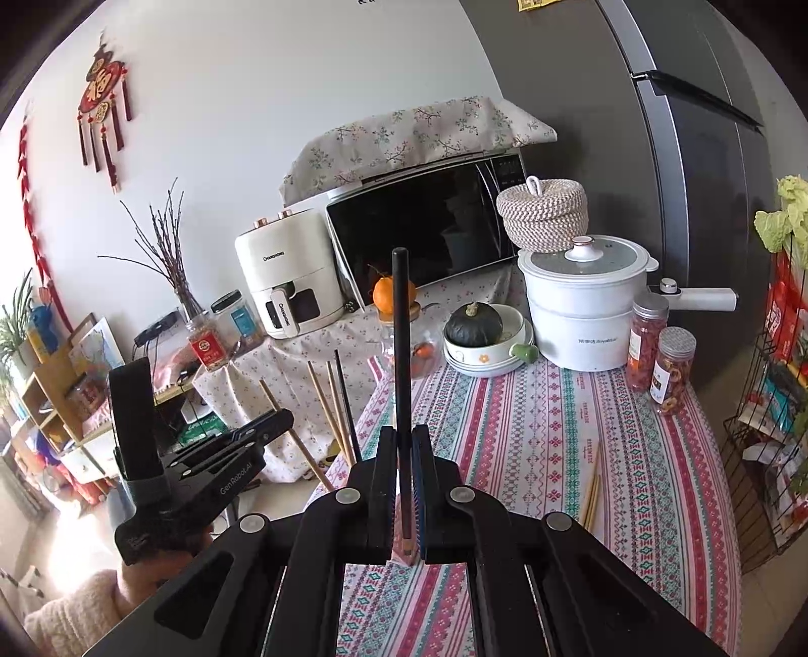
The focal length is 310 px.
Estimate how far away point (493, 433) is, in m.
0.436
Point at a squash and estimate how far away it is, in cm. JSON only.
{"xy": [475, 325], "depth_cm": 51.6}
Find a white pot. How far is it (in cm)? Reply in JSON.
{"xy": [582, 290], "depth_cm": 37.3}
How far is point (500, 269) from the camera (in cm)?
72.0
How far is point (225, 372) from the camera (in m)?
0.726
